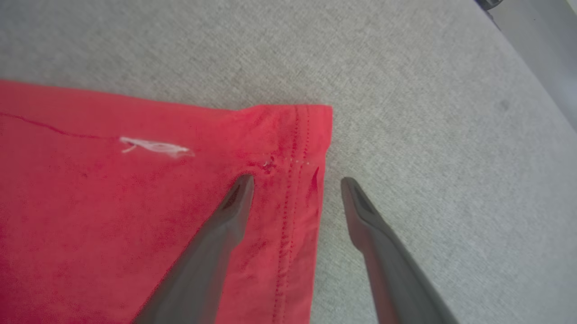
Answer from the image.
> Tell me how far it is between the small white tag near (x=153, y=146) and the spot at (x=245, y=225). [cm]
roughly 5.1 centimetres
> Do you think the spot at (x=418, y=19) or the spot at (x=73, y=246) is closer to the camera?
the spot at (x=73, y=246)
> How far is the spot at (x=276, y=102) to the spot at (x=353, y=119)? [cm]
roughly 4.3 centimetres
